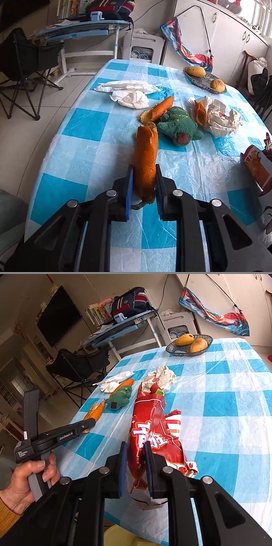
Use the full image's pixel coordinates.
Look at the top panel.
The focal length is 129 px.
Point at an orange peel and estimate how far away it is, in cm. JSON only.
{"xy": [145, 159], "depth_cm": 11.6}
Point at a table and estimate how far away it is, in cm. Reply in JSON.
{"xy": [84, 133], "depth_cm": 15.1}
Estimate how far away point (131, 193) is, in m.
0.090
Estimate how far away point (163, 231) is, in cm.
9.2
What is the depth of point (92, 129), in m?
0.157
